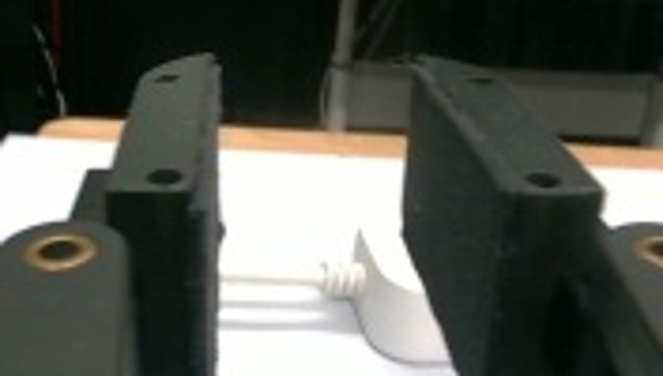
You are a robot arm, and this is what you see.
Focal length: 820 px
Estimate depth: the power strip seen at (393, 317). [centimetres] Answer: I'd say 29.8 centimetres.
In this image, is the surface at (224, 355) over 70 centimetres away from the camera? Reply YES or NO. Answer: NO
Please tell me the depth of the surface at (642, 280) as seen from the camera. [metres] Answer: Roughly 0.074 metres.
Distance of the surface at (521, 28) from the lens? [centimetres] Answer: 227.9 centimetres or so.
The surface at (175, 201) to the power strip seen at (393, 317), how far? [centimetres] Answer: Roughly 22.6 centimetres in a straight line.
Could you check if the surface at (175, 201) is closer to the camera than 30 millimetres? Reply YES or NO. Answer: NO
